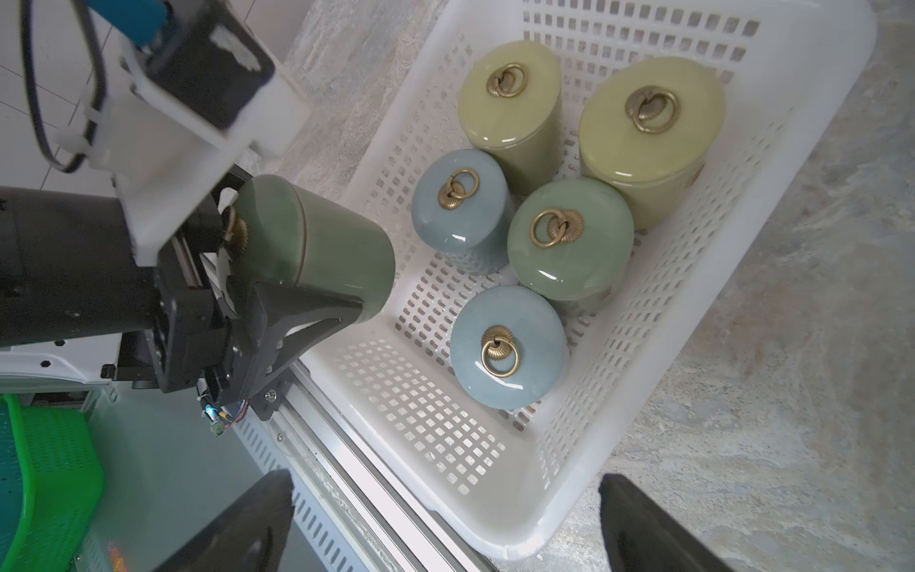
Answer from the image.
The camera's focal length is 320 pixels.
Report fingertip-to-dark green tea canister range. 14.2 centimetres
